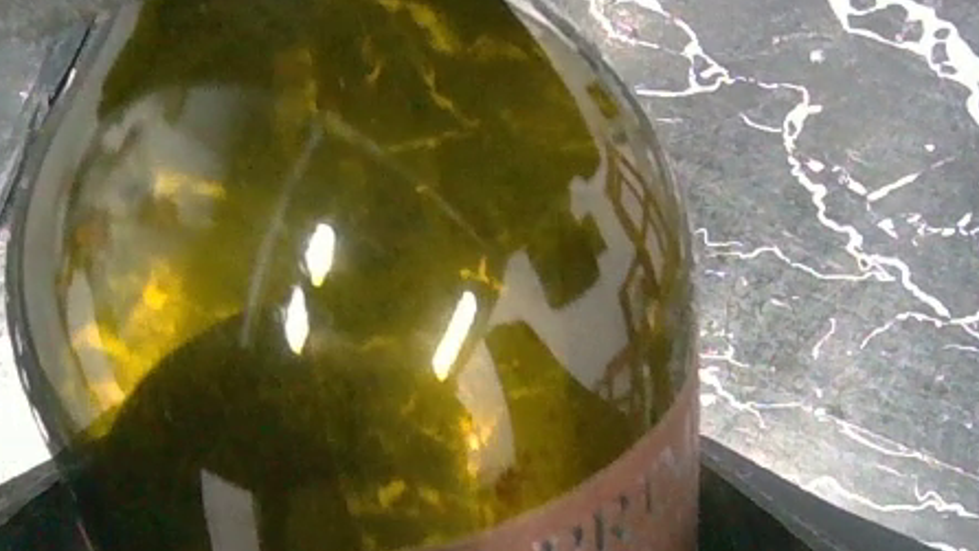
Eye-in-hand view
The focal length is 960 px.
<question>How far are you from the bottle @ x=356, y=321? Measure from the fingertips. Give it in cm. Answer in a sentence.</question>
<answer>From the end effector fingertips to the bottle @ x=356, y=321 it is 7.4 cm.</answer>
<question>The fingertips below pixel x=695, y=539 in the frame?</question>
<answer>No.</answer>
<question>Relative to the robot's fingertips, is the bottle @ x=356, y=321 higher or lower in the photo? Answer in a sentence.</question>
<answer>The bottle @ x=356, y=321 is higher in the photo.</answer>
